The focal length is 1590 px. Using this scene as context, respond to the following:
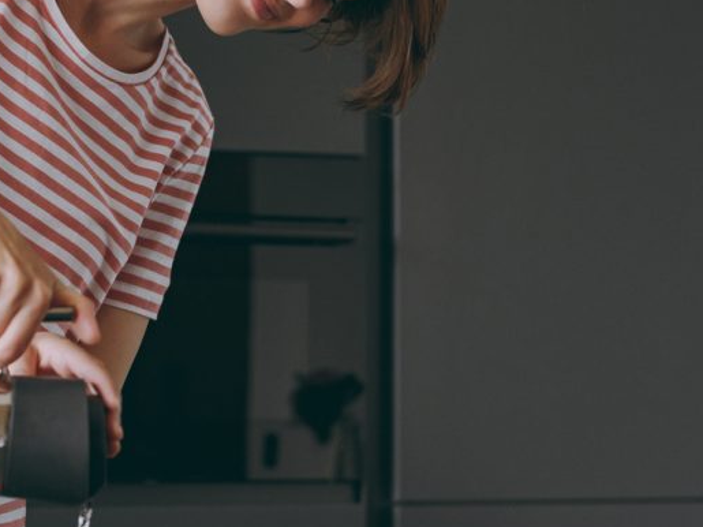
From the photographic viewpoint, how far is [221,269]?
9.40 feet

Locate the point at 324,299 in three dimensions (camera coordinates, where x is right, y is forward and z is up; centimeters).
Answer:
(-5, 292, -7)

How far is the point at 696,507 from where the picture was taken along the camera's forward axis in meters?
3.12

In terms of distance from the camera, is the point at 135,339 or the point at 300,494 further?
the point at 300,494

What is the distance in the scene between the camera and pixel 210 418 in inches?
112

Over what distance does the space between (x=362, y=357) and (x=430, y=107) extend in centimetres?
48

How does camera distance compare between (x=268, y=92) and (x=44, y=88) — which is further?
(x=268, y=92)

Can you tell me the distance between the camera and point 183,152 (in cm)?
141

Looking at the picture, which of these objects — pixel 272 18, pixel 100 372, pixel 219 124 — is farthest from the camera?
pixel 219 124

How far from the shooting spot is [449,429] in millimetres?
2945

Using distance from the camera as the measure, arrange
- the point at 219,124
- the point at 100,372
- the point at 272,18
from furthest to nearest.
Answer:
the point at 219,124, the point at 272,18, the point at 100,372

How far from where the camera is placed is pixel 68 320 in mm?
1010

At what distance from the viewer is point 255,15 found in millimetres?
1289

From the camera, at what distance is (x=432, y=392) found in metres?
2.94

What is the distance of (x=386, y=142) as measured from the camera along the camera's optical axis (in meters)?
2.99

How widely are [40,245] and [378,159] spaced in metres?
1.78

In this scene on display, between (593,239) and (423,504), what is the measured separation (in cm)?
60

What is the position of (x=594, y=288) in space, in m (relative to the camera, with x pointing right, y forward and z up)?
(0.46, 3.07, -0.05)

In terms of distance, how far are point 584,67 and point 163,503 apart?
3.79ft

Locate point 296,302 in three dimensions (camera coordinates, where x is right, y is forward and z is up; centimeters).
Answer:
(-10, 290, -7)

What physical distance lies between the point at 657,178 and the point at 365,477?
0.82 m

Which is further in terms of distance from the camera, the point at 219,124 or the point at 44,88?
the point at 219,124

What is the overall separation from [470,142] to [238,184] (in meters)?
0.45
